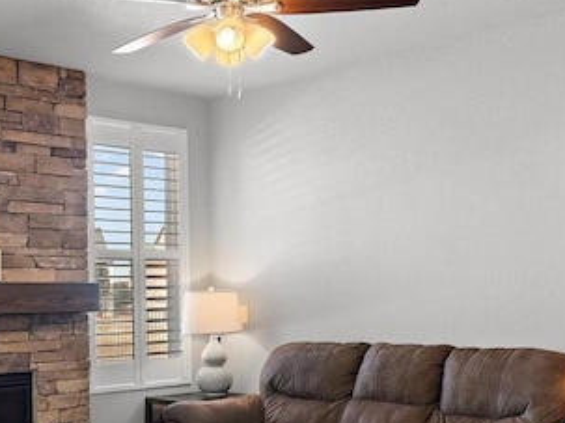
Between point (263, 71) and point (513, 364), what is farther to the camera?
point (263, 71)

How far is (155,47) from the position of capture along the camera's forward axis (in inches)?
201

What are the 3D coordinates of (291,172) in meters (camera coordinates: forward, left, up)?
(5.95, -0.05, 0.24)

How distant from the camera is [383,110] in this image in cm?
546

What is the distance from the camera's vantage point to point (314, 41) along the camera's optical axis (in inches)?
200

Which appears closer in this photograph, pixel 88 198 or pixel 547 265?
pixel 547 265

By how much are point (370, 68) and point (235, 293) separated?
1.62 meters

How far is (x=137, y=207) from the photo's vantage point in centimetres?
603

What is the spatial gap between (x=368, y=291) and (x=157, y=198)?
62.7 inches

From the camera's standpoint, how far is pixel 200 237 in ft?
20.9

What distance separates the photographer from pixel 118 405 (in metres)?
5.76

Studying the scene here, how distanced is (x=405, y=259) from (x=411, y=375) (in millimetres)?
746

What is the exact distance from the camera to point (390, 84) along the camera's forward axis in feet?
17.8

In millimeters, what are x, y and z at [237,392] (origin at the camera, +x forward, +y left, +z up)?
(6139, 296, -1196)

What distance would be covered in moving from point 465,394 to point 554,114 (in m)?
1.44

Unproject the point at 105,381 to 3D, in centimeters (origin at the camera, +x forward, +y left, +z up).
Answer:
(574, 110, -106)

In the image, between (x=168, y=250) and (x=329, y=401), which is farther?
(x=168, y=250)

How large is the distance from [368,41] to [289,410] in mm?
2055

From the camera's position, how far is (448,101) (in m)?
5.16

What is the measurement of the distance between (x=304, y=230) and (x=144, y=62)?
1413 mm

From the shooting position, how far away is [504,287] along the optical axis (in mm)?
4871
